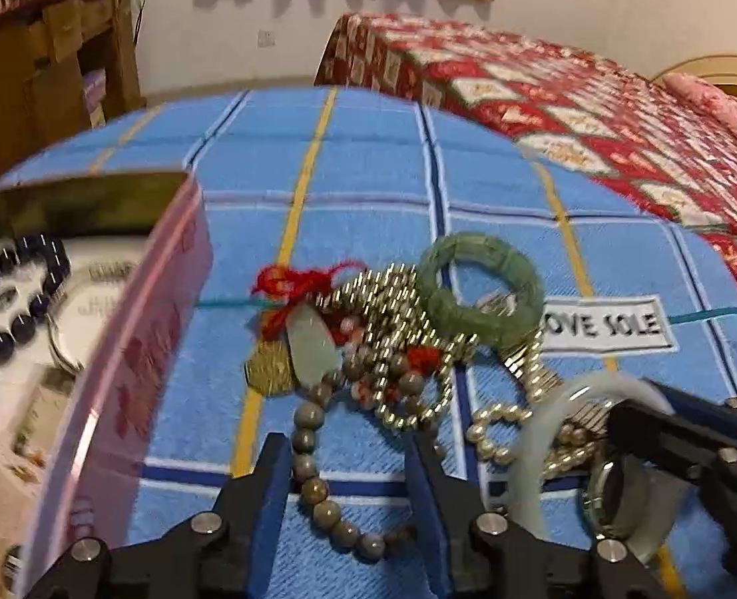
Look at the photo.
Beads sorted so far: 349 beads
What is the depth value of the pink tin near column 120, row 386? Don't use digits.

One hundred five millimetres.

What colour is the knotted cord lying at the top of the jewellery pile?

The knotted cord is red.

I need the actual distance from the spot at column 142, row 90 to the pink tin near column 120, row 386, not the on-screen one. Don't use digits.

Two thousand two hundred seventy-six millimetres.

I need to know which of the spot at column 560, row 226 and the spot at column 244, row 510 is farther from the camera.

The spot at column 560, row 226.

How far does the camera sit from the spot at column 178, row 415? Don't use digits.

One hundred thirty-three millimetres.

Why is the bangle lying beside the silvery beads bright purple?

It isn't purple; the bangle beside the silvery beads is green.

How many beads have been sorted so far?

So far, 349 beads have been sorted.

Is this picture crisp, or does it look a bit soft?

It looks a bit soft and grainy, with fine details smeared.

